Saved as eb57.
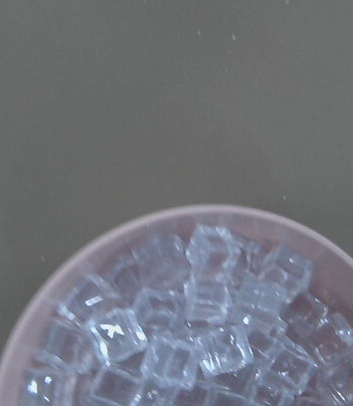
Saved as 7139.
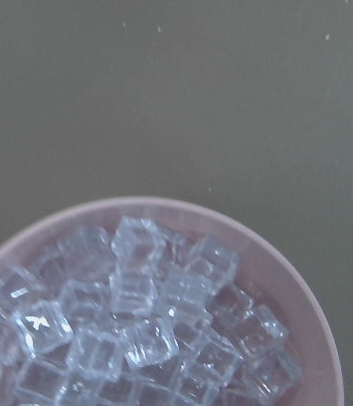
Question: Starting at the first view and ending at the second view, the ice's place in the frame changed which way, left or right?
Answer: left

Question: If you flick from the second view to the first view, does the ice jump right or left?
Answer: right

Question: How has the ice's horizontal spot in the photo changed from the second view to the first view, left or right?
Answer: right

